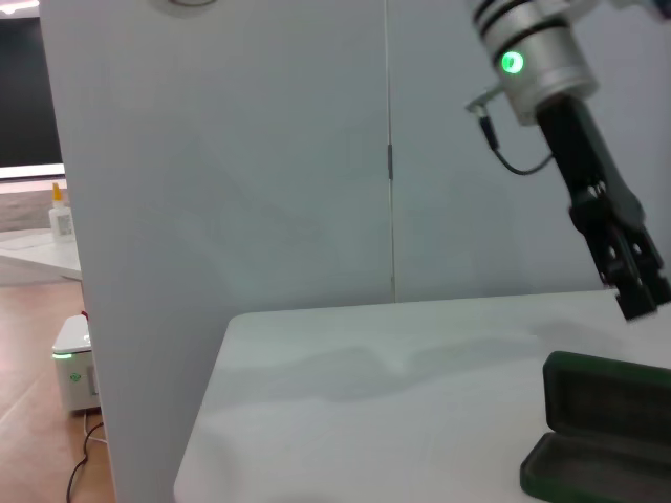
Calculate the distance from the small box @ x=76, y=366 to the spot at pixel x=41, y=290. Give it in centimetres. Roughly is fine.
123 cm.
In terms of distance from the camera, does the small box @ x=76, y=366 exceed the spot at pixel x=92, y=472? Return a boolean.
True
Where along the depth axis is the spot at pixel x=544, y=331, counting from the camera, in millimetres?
712 mm.
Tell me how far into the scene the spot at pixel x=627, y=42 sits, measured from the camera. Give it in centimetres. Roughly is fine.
78 cm.
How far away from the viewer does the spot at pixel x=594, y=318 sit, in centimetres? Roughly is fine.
75 cm.
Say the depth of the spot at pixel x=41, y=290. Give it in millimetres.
2739 mm.
